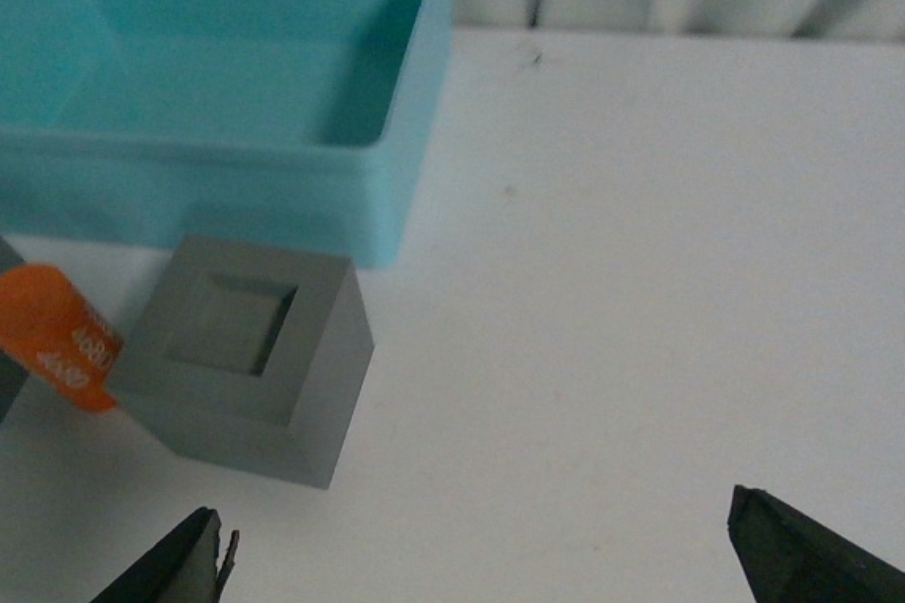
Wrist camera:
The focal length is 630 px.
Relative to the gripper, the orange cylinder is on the left.
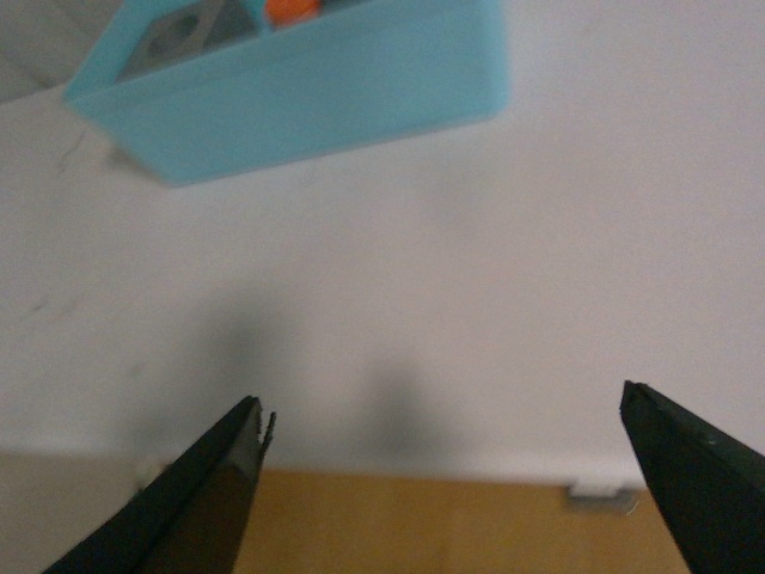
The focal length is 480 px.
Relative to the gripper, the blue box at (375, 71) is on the left.
